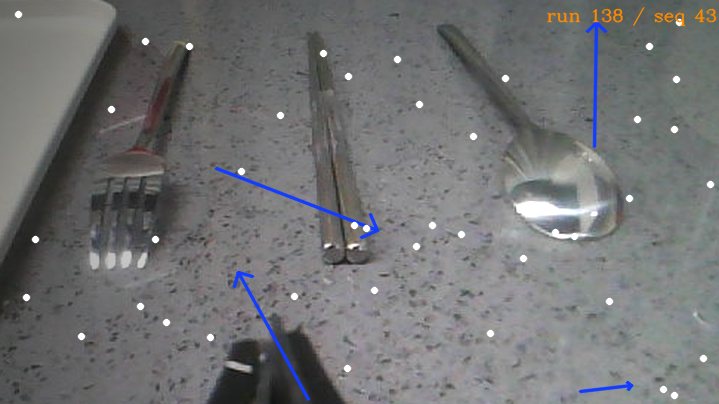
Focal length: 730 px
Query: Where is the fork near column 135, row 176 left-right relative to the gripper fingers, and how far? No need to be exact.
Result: left 2 inches
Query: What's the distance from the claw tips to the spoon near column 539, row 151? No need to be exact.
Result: approximately 7 inches
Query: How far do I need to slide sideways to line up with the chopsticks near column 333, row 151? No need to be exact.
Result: right 1 inch
